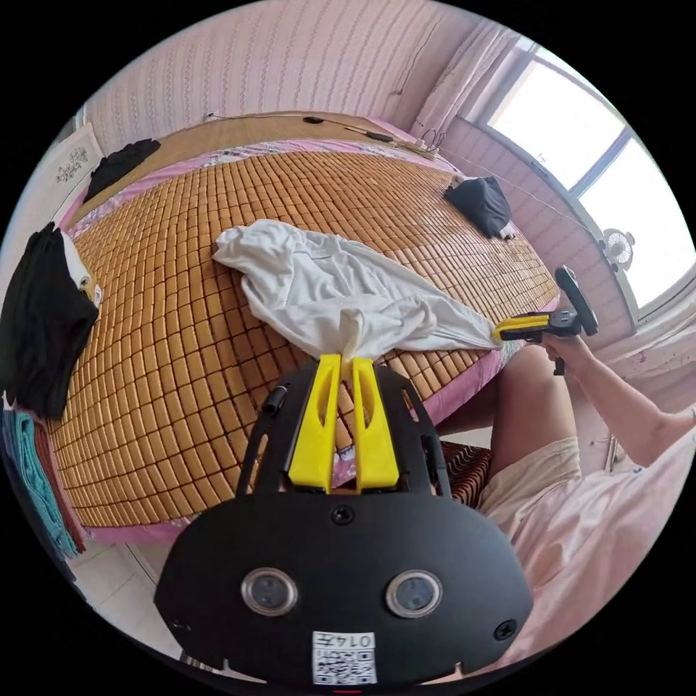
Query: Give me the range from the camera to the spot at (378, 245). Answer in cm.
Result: 36.1 cm
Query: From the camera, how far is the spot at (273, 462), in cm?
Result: 6.3 cm
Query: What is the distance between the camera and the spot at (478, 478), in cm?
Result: 27.6 cm
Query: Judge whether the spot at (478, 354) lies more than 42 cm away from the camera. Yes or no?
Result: no
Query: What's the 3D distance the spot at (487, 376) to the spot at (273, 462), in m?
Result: 0.420 m
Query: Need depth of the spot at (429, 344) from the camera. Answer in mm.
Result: 295 mm
